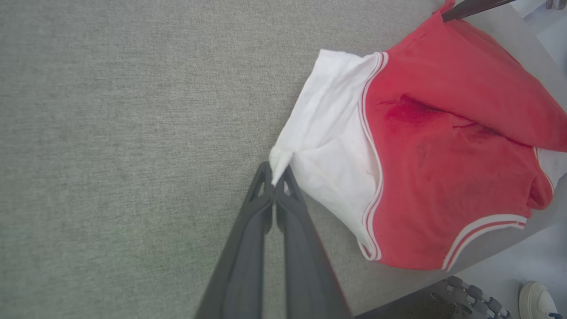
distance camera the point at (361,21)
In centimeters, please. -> Close to 23.2cm.
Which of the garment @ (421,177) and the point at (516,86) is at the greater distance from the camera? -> I'd go with the point at (516,86).
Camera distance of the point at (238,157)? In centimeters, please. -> The depth is 15.3cm.
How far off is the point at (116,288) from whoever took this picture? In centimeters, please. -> It's 11.9cm away.
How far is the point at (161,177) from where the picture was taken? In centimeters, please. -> I'd say 13.7cm.
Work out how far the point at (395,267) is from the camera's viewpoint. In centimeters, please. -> Approximately 18.4cm.
